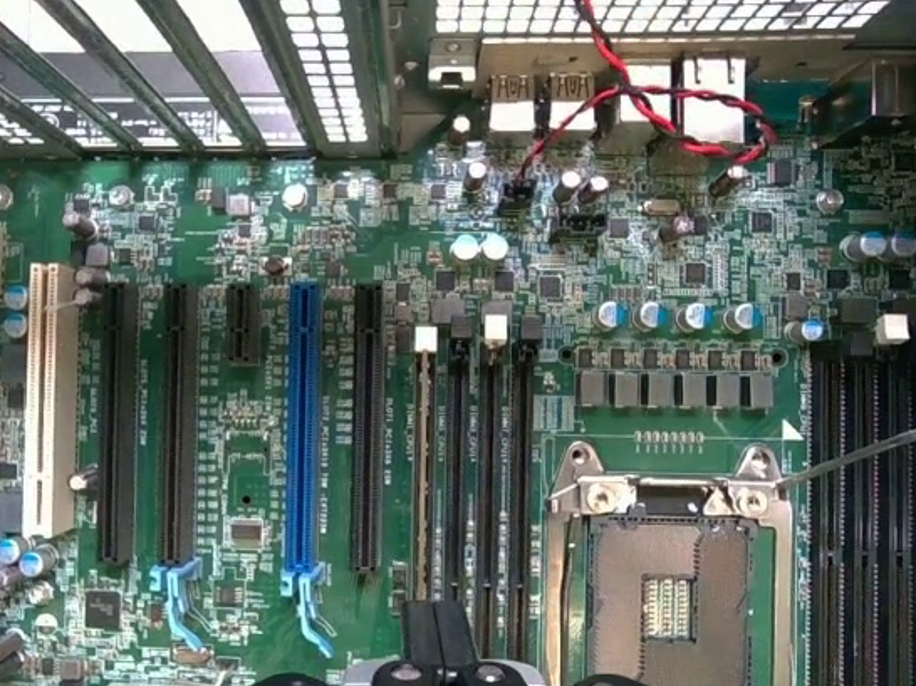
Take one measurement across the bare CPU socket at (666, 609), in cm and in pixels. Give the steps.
Actual size ≈ 4.8 cm
Edges: (593, 608), (747, 612)
Apparent size = sqrt((747 - 593)^2 + (612 - 608)^2) = 154 px
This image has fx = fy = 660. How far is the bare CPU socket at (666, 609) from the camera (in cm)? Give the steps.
Depth = focal length * actual size / apparent size = 660 * 4.8 / 154 = 20.6 cm
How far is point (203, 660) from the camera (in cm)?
21.6
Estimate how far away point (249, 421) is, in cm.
21.8
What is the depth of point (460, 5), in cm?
16.7
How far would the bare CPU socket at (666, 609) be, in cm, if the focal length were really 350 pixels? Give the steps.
Depth = focal length * actual size / apparent size = 350 * 4.8 / 154 = 10.9 cm
